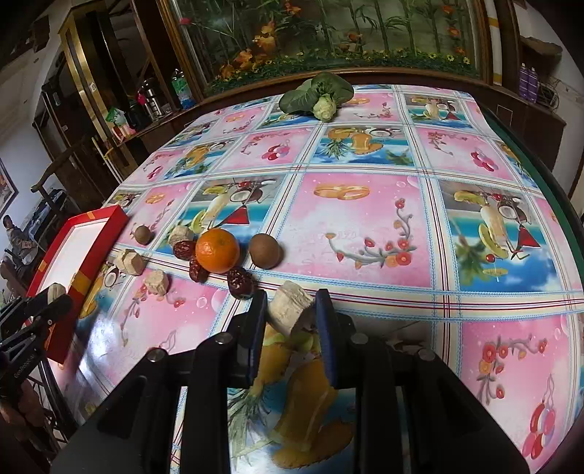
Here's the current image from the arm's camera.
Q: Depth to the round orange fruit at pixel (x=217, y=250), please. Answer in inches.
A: 6.2
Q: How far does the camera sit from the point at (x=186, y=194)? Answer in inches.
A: 11.2
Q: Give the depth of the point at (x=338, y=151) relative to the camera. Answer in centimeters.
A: 26.1
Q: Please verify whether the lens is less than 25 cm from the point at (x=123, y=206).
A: No.
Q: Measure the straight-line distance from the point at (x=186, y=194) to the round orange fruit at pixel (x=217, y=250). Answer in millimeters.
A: 171
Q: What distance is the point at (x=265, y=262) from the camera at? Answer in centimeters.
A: 15.9
